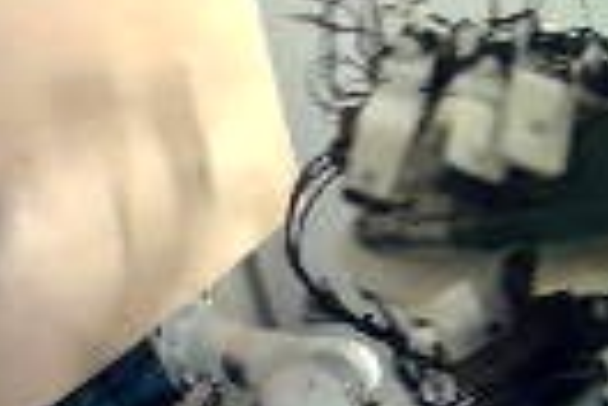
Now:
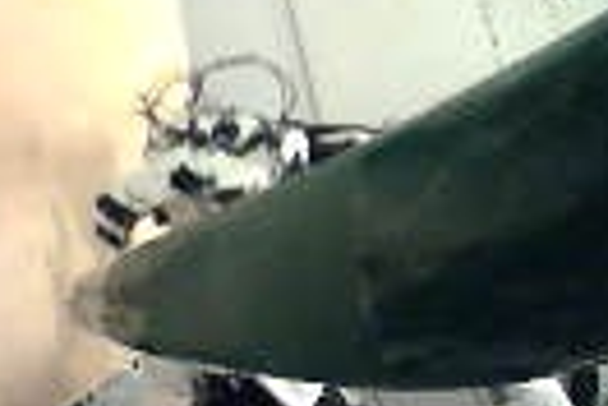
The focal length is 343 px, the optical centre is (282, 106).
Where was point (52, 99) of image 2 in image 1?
[116, 26]
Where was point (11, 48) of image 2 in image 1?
out of view
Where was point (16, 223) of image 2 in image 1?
[83, 155]
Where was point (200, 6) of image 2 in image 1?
out of view
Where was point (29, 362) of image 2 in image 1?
[99, 298]
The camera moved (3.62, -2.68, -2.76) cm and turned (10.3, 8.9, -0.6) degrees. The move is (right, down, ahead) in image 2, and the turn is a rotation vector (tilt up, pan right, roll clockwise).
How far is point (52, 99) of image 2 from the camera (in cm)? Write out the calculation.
In image 1: (116, 26)
Lens distortion: too large to triangulate
Depth ~ 46.1 cm
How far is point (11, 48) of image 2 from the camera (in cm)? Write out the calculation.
In image 1: out of view, so can't triangulate
Depth ~ 40.7 cm
